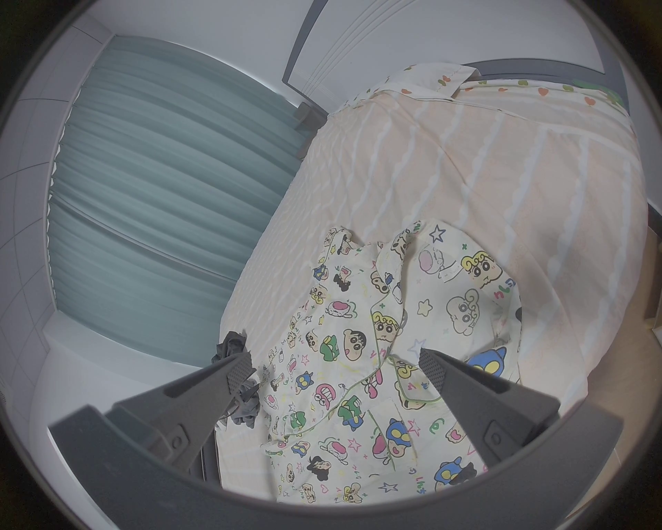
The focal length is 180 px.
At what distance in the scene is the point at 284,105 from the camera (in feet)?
3.923

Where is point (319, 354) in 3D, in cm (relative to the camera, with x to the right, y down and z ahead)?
(-2.1, 17.9, 33.0)

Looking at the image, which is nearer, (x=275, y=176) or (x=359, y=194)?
(x=359, y=194)

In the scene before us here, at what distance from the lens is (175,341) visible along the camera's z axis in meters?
1.609

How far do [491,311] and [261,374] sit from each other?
1.936ft

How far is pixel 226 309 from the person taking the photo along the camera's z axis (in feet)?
4.804

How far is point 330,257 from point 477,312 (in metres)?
0.313

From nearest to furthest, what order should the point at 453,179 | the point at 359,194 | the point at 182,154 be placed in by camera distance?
the point at 453,179
the point at 359,194
the point at 182,154

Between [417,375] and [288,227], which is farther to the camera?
[288,227]

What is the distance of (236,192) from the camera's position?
135.8 cm

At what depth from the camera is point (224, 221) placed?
142.1 centimetres

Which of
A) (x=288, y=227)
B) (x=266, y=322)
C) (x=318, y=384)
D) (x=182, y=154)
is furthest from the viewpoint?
(x=182, y=154)

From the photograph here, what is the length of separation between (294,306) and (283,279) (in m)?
0.162

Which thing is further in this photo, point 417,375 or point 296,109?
point 296,109

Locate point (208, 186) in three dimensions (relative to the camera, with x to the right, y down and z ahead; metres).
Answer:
(-1.023, -0.648, 1.237)

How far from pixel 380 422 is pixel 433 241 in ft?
0.829

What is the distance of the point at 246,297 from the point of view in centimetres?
100.7

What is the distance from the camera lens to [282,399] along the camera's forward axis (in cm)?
36.0

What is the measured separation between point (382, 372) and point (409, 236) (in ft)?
0.632

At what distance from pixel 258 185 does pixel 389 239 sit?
147.5cm

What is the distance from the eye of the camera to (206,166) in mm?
1159

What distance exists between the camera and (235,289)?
1.382 m

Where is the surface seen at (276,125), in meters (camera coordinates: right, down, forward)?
(-0.461, -1.187, 1.251)
